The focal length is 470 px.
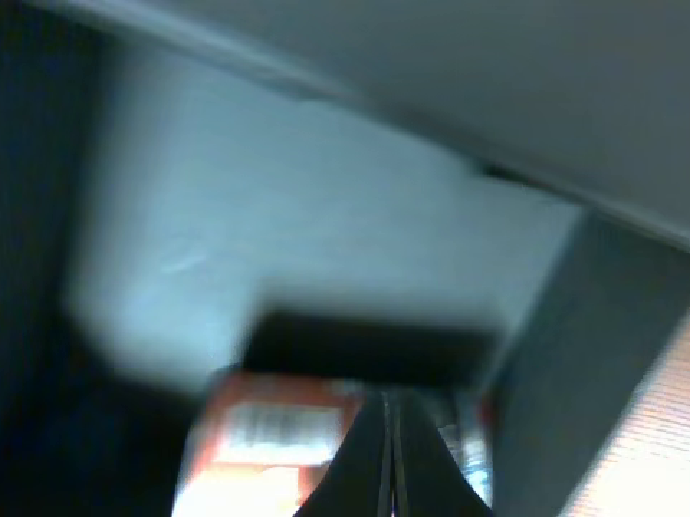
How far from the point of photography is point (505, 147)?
108mm

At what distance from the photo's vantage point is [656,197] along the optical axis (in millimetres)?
112

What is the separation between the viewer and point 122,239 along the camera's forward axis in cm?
19.5

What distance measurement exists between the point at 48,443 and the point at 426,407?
0.525ft

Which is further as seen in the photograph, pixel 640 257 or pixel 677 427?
pixel 677 427

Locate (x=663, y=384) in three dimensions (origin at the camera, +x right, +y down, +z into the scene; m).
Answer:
(0.164, 0.065, 0.226)

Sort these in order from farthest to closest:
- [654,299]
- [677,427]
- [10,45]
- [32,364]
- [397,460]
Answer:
[677,427] → [32,364] → [654,299] → [10,45] → [397,460]

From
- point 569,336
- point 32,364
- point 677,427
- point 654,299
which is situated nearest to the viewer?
point 654,299

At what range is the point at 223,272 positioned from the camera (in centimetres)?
20.1

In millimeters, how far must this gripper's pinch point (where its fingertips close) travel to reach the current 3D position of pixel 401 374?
126

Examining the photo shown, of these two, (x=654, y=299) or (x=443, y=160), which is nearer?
(x=654, y=299)

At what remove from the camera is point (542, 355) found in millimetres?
192

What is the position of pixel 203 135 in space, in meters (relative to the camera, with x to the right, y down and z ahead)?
(-0.054, -0.047, 0.183)

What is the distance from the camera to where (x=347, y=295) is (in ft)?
0.672

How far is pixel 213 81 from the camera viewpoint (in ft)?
0.580

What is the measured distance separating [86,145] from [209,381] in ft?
0.360

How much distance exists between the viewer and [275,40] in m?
0.102

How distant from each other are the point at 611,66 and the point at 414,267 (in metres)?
0.109

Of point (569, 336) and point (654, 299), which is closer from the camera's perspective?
point (654, 299)

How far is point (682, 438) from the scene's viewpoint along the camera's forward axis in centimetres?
23.7

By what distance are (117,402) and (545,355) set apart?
0.191 meters

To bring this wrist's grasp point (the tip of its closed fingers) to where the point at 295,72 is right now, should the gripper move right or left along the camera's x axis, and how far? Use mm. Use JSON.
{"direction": "left", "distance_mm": 19}

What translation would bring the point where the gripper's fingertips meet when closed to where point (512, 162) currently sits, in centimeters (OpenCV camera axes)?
(3.2, -5.7, 1.3)

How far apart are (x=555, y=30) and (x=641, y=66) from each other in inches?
1.03

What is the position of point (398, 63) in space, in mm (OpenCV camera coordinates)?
(12, -45, 106)

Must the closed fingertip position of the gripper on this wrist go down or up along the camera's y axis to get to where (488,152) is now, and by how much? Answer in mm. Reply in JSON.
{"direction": "up", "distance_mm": 59}

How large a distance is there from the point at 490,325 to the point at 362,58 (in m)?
0.145
